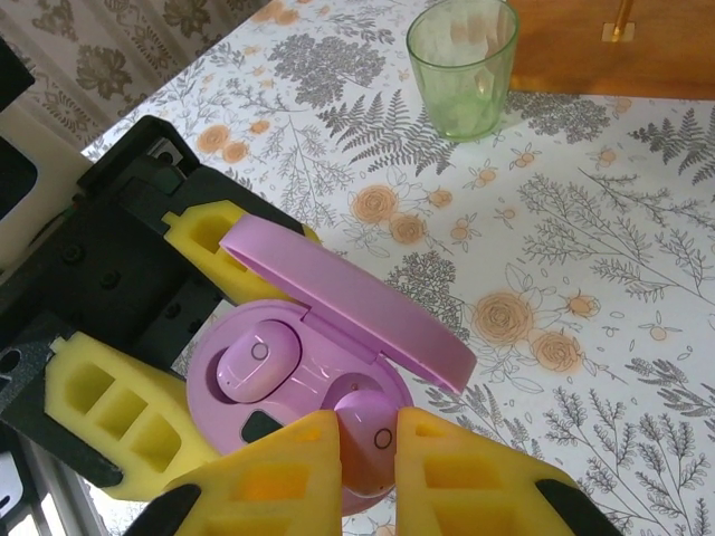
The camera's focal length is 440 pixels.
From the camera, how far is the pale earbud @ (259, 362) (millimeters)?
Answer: Maybe 104 mm.
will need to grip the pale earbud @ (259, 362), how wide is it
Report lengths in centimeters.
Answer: Something like 1.5 cm.
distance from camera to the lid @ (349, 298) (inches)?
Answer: Around 3.7 in.
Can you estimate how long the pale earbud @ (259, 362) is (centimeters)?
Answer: About 2.2 cm, I think.
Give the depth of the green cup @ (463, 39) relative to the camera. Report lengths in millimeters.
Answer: Around 361 mm.
